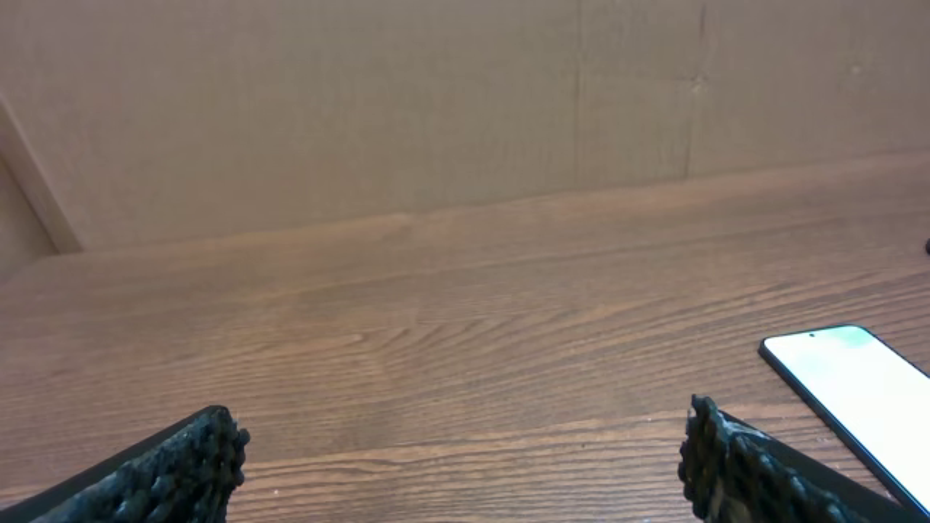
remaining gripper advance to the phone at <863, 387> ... 15.8 centimetres
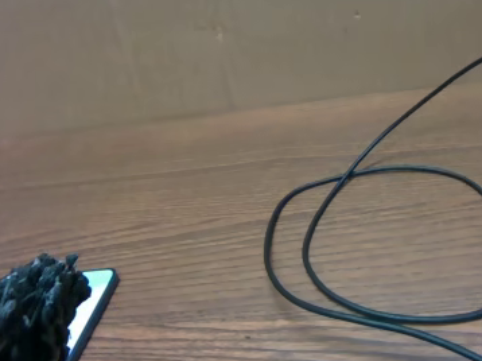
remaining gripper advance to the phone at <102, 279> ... 20.0 centimetres
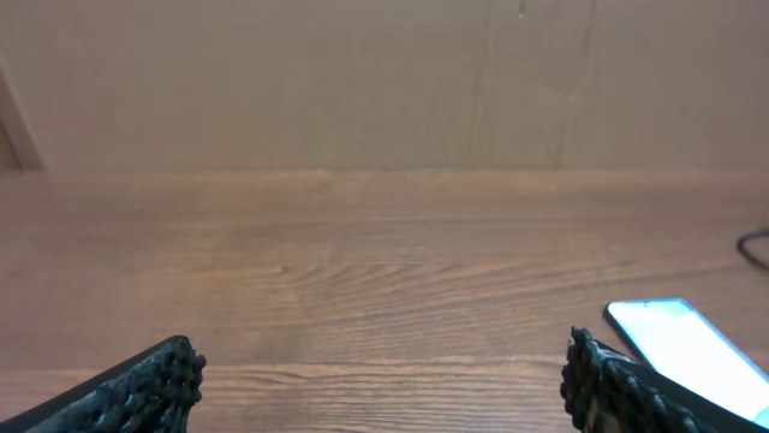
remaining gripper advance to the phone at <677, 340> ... 16.8 centimetres
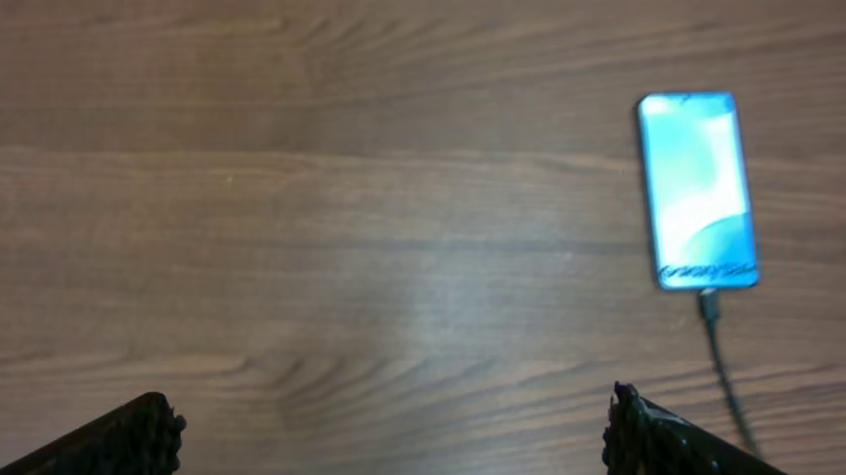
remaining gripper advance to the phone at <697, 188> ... 27.2 centimetres
